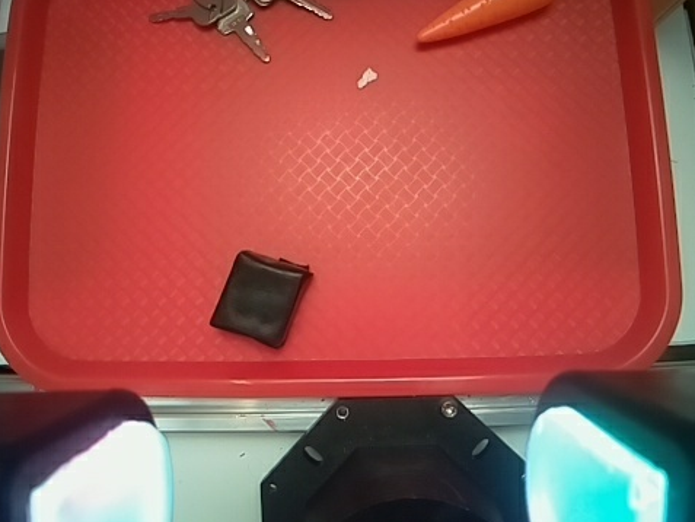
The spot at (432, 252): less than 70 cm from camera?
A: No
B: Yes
B
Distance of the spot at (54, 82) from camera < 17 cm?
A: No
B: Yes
A
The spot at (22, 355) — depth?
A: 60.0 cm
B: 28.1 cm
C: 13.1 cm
B
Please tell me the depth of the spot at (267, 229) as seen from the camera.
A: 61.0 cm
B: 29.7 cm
B
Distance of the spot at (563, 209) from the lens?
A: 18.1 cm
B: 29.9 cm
B
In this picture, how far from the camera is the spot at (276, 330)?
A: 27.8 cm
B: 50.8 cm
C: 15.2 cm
A
